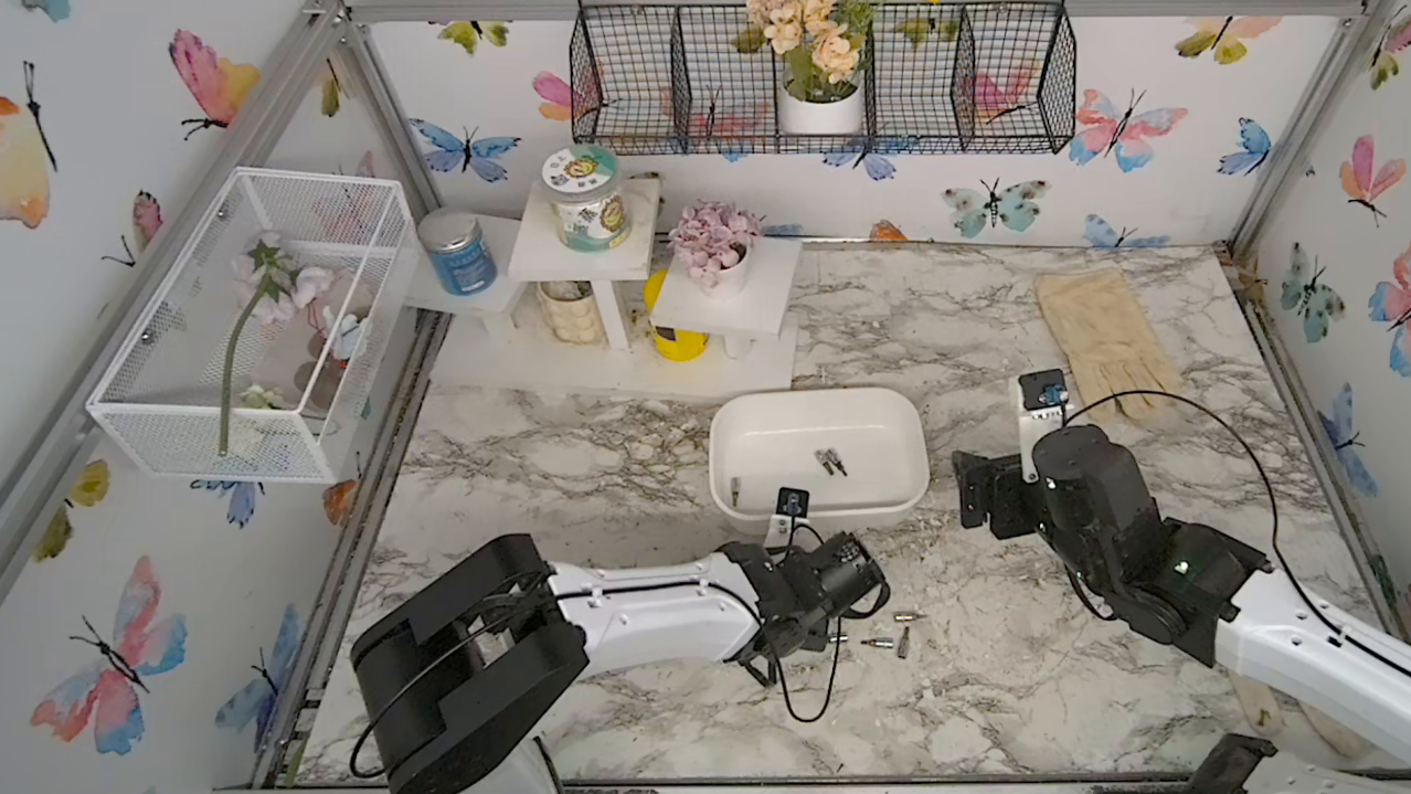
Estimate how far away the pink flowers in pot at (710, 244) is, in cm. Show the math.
True size ≈ 8.8 cm
Edge pixels: (671, 231), (748, 257)
Size in the image = √((748 - 671)² + (257 - 231)²) = 81 px
Focal length ≈ 830 px
Depth = focal length · true size / size in the image = 830 · 8.8 / 81 = 90.2 cm
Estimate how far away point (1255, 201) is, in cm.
119.5
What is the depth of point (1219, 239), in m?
1.264
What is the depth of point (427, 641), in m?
0.464
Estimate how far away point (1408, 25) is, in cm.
92.9
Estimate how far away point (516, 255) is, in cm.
92.0
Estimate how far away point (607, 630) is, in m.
0.488
